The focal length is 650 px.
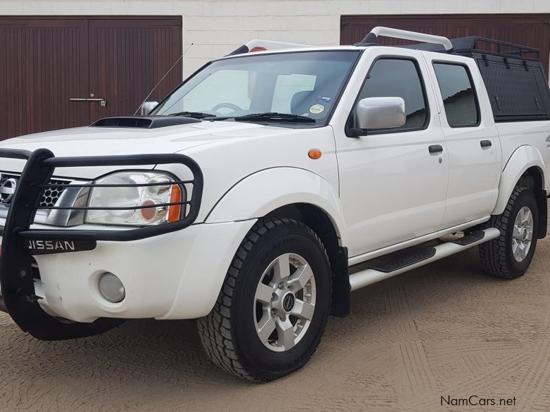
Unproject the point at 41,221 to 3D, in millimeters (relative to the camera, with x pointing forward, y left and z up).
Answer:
(2822, 1011, -67)

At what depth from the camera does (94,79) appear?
11.6 meters

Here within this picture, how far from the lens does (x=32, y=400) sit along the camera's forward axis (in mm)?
3104

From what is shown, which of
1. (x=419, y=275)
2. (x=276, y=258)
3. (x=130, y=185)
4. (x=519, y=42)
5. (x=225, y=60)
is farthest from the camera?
(x=519, y=42)

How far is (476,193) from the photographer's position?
488 centimetres

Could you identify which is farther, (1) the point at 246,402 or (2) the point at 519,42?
(2) the point at 519,42

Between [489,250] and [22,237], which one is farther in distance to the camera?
[489,250]

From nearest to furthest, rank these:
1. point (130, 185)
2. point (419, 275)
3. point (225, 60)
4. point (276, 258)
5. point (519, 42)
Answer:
1. point (130, 185)
2. point (276, 258)
3. point (225, 60)
4. point (419, 275)
5. point (519, 42)

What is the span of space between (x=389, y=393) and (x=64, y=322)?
1589 millimetres

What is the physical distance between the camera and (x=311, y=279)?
3.40 metres

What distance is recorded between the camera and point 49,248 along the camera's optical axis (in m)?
2.70

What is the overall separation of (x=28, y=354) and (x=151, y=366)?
2.48 feet

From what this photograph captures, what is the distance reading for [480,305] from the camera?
475cm

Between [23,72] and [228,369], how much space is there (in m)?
10.1

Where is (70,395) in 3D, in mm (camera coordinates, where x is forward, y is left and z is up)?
(3160, 992, -922)

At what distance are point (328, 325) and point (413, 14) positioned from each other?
8.22 metres

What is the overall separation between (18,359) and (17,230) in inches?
49.7

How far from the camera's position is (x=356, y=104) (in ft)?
12.4

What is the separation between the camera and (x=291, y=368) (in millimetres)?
3330

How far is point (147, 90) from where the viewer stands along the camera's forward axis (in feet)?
37.6

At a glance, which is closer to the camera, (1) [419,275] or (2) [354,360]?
(2) [354,360]

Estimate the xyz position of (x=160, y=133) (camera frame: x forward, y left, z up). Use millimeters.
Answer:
(3227, 567, 359)

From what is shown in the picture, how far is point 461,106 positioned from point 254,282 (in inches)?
100
